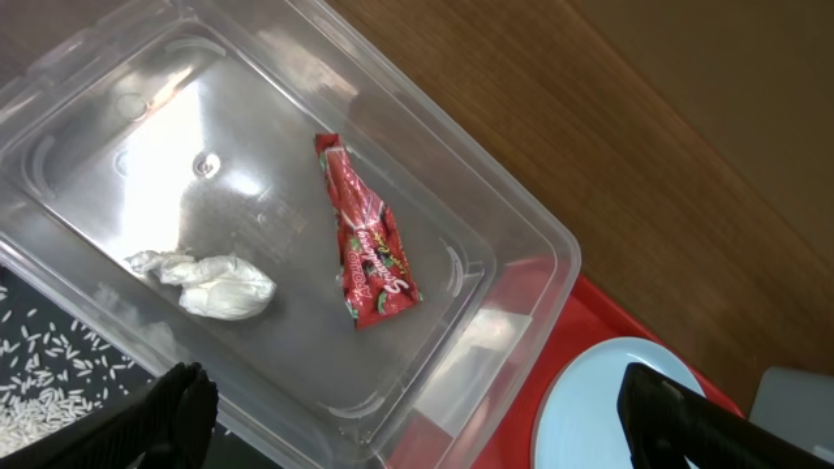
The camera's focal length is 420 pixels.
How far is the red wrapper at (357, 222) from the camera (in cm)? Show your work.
Actual size ≈ 13.4 cm
Edge pixels: (327, 134), (389, 316)
Size in pixels = √((389 - 327)² + (316 - 134)²) = 192 px
Distance from the camera = focal length × actual size / size in pixels = 420 × 13.4 / 192 = 29.3 cm
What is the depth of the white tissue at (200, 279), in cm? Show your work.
Actual size ≈ 3.2 cm
Edge pixels: (199, 314), (202, 259)
Size in pixels = √((202 - 199)² + (314 - 259)²) = 55 px
Distance from the camera = focal length × actual size / size in pixels = 420 × 3.2 / 55 = 24.4 cm
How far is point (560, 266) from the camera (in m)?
0.247
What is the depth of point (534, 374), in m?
0.337
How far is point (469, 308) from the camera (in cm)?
32.2
